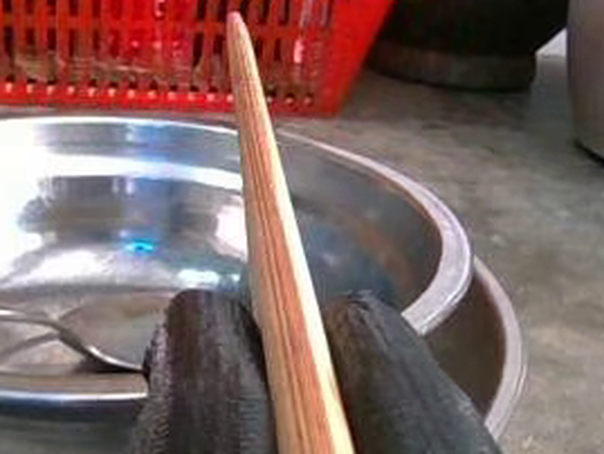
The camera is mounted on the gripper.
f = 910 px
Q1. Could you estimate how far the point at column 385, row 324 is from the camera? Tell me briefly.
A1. I'd estimate 9.0 cm.

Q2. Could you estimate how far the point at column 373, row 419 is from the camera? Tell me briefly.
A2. I'd estimate 7.4 cm.

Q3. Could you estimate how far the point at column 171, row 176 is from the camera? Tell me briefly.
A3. I'd estimate 23.1 cm.

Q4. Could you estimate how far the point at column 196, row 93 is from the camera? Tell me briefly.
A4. I'd estimate 41.5 cm.

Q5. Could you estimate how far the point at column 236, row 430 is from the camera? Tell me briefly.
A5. I'd estimate 7.0 cm.

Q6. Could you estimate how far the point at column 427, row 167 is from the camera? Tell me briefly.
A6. I'd estimate 38.1 cm.

